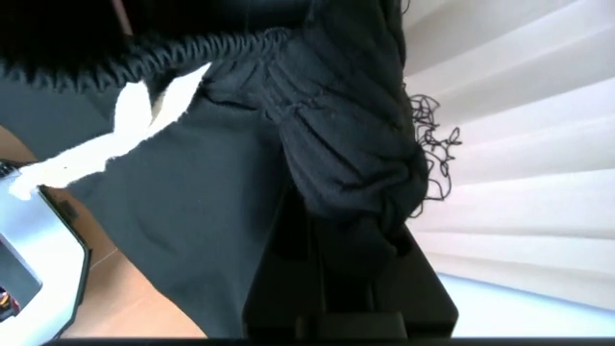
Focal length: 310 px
Along the optical axis, what's the offset from the surface at (432, 33) to the surface at (110, 284)? Use cm. Answer: 15.4 centimeters
Which one is more distant from the lens: the surface at (461, 55) or the surface at (497, 273)? Answer: The surface at (497, 273)
Compute the depth of the surface at (450, 192) in camera coordinates. Use cm. Answer: 98.4 centimeters
Distance of the surface at (76, 216) from the lens? Use cm. Answer: 88.1 centimeters
How far is the surface at (588, 173) from me, looking through this camera? Use cm. Answer: 65.3 centimeters
